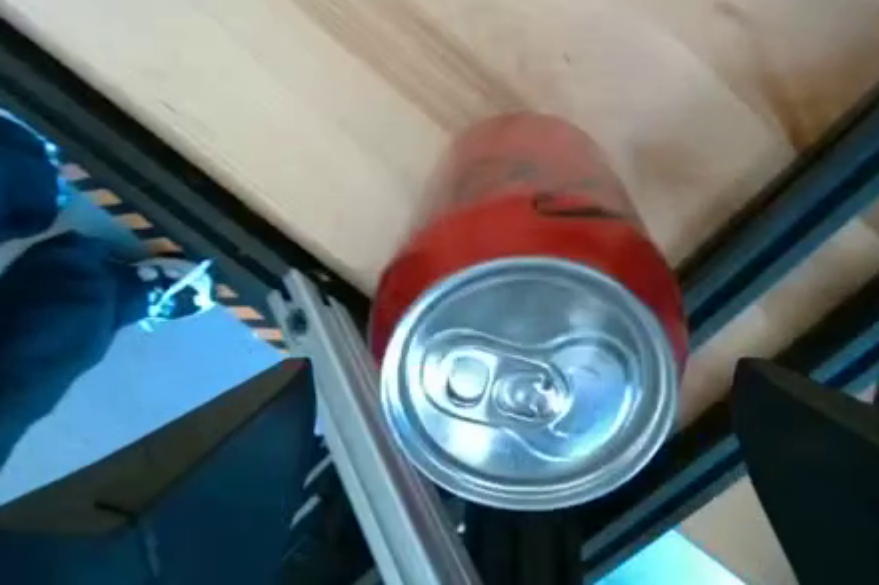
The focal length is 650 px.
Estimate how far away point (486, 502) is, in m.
0.130
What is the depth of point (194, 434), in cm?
7.6
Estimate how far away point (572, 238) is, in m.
0.117
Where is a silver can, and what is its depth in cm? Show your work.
Pixel: (528, 370)
Endpoints: (382, 384), (678, 384)
Span in the image = 678 - 382 = 296 px
Actual span: about 5.5 cm
Depth = focal length * actual span / span in the image = 650 * 5.5 / 296 = 12.1 cm
